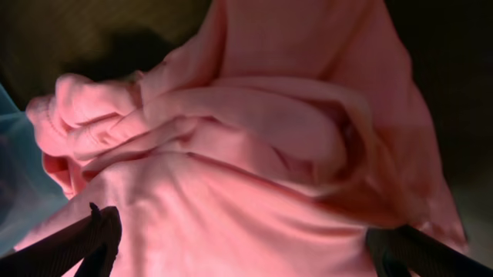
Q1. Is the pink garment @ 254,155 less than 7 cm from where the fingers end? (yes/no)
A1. Yes.

